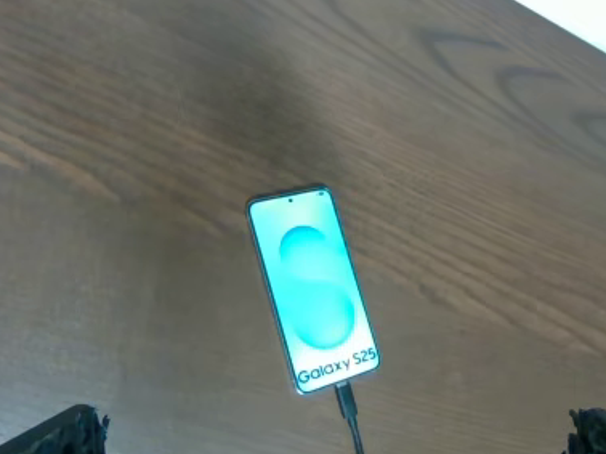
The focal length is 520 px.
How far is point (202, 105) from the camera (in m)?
0.393
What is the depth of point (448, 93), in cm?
49.1
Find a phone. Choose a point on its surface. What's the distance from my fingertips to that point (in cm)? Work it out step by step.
Where the fingertips would meet: pixel (331, 438), depth ~ 9.5 cm
Phone: pixel (316, 295), depth ~ 38.8 cm
Ahead = object depth - fingertip depth = 38.8 - 9.5 = 29.3 cm
Right of the fingertips ~ -1.4 cm
Down from the fingertips ~ -0.3 cm
Total distance = sqrt(ahead**2 + right**2 + down**2) = sqrt(29.3**2 + (-1.4)**2 + (-0.3)**2) = 29.3 cm
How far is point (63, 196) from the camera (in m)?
0.342
